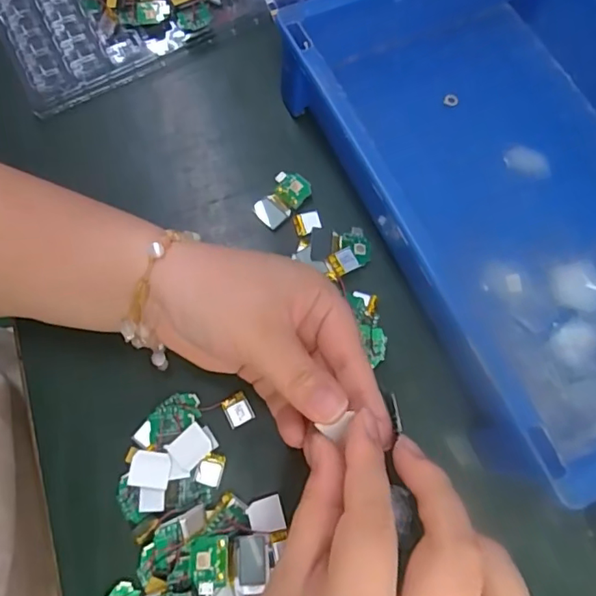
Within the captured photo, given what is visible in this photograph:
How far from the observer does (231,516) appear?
291 mm

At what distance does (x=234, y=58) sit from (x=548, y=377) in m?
0.301

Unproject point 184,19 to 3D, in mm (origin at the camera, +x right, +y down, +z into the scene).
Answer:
(-85, -209, 368)

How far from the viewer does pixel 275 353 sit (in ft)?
0.782

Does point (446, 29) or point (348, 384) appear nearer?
point (348, 384)

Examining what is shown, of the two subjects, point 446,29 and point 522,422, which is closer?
point 522,422

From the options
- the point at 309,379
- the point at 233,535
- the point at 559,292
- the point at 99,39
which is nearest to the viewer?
the point at 309,379

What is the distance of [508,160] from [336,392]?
0.698ft

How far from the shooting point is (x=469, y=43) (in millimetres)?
372

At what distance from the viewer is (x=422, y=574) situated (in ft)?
0.629

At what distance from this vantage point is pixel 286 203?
342mm

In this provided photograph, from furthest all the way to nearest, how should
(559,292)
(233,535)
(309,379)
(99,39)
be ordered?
1. (99,39)
2. (559,292)
3. (233,535)
4. (309,379)

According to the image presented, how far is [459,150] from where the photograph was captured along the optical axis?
0.348m

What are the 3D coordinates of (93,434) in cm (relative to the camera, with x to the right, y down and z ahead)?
(-11.7, 7.7, 30.3)

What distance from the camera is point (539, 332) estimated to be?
1.027 feet

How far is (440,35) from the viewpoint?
369 mm

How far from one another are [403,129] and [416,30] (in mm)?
85

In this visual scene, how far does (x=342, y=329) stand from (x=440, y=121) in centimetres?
18.5

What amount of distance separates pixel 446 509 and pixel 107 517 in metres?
0.189

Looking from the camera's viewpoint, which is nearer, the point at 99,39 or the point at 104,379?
the point at 104,379

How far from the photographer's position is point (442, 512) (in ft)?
0.659

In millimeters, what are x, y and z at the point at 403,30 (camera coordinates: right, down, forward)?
(76, -192, 360)

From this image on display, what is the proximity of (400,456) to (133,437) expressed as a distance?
0.526 ft
